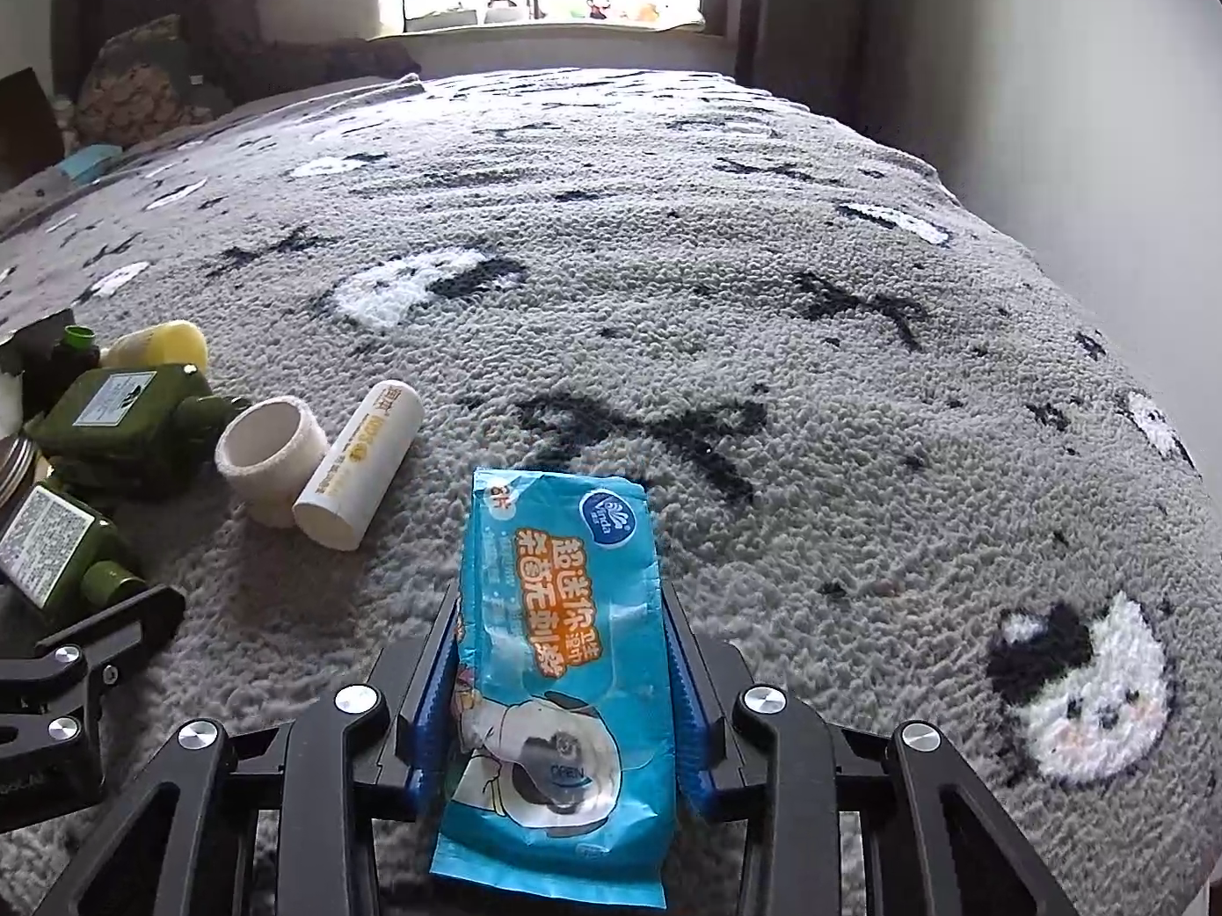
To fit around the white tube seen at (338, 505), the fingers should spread 19 mm.
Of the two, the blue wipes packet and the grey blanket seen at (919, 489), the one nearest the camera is the blue wipes packet.
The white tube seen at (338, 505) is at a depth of 128 mm.
